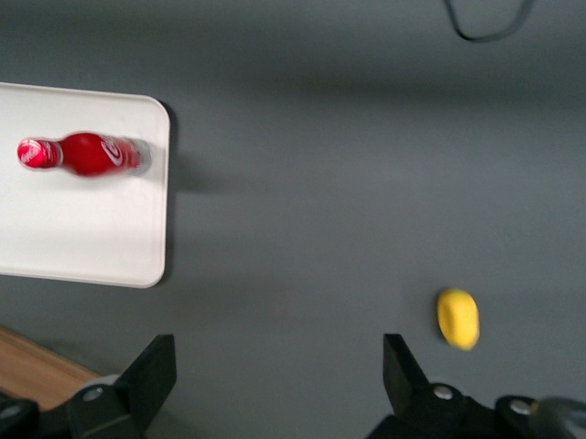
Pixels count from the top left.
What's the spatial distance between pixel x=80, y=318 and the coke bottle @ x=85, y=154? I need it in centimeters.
Just about 28.5 centimetres.
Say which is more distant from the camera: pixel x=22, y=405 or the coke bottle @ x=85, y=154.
Looks like the coke bottle @ x=85, y=154.
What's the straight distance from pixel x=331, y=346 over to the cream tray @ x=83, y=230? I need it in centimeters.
I get 39.8 centimetres.
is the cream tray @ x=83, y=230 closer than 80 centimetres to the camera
yes
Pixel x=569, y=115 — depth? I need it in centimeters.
I'd estimate 48.1 centimetres.
